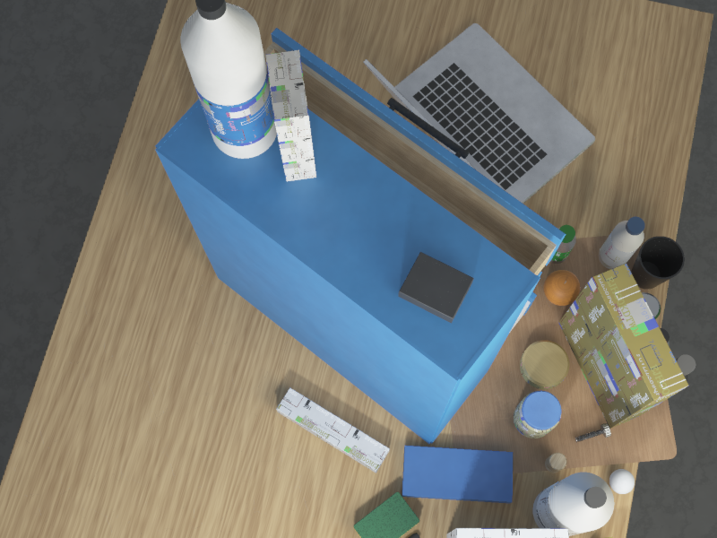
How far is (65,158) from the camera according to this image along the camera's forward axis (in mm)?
2885

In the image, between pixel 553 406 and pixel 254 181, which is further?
pixel 553 406

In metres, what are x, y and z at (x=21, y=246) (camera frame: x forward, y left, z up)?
(2.809, 0.927, 0.063)

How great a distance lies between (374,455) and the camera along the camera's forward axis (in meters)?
1.774

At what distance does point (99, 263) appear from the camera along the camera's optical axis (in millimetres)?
1921

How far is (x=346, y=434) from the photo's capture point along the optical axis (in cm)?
178.6

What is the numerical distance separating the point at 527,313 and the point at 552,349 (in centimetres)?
9.1

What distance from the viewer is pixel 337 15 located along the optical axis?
2072mm

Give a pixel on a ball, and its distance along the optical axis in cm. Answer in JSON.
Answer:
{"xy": [621, 481], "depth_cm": 175.3}

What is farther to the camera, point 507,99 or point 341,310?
point 507,99

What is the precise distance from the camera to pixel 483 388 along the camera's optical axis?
6.051 feet

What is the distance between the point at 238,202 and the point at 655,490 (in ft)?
5.577

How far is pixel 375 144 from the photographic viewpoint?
4.769 ft

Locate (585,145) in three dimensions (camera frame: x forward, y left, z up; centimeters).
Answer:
(197.0, -43.8, 23.8)

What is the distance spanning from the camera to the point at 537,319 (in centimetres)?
188.1

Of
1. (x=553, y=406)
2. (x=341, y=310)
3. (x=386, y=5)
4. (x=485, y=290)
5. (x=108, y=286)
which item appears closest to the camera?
(x=485, y=290)

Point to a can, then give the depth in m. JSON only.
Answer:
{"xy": [544, 364], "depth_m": 1.821}

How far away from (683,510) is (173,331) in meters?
1.447

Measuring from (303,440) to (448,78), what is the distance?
760mm
